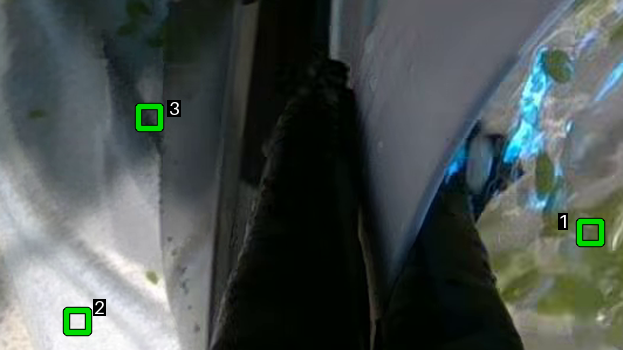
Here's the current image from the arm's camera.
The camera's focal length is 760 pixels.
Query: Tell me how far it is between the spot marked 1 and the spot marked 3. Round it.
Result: It's about 21 cm.
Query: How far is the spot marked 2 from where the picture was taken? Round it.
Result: The spot marked 2 sits about 36 cm away.
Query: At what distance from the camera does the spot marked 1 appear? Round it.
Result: Roughly 16 cm from the viewpoint.
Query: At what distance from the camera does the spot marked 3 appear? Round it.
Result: Around 33 cm.
